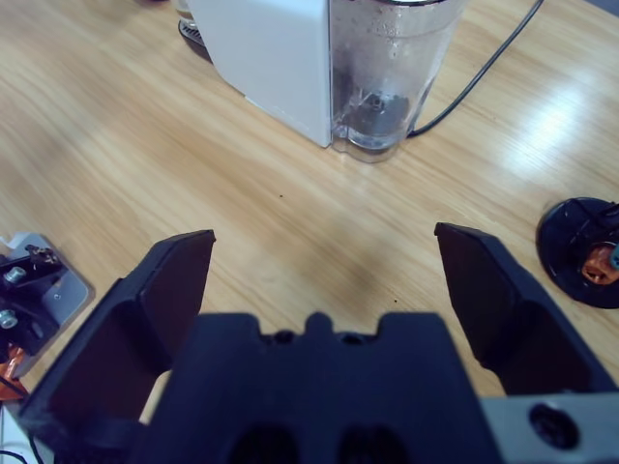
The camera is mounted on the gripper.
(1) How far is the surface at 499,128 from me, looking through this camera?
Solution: 32.2 centimeters
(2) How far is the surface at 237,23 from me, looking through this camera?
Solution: 24.7 centimeters
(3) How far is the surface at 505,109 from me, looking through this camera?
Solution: 32.9 centimeters
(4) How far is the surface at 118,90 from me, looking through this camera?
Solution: 36.6 centimeters
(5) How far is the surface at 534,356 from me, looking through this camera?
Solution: 7.1 centimeters
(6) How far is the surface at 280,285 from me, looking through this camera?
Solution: 28.1 centimeters
